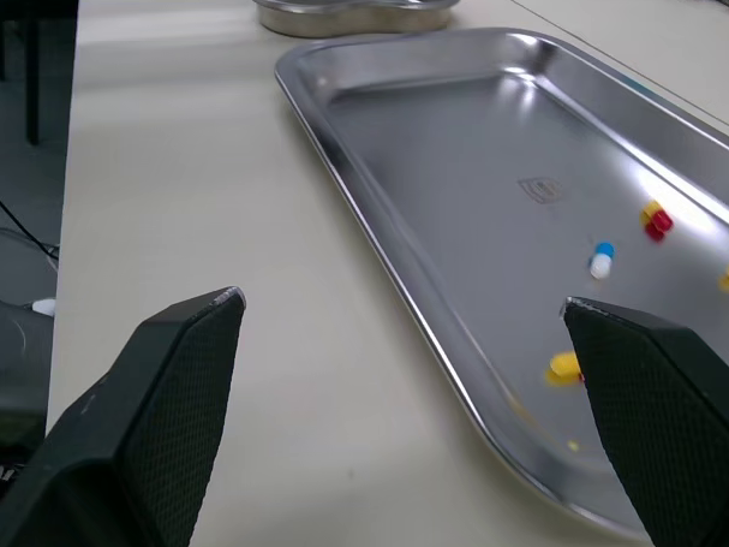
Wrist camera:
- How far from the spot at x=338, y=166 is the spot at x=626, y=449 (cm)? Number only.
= 16.6
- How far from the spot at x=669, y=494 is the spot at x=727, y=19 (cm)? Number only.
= 62.6
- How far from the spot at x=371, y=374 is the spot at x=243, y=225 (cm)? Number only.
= 10.1
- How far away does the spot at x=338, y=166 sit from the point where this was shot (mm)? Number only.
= 213
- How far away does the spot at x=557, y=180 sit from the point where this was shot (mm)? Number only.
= 260
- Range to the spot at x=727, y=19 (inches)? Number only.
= 19.4
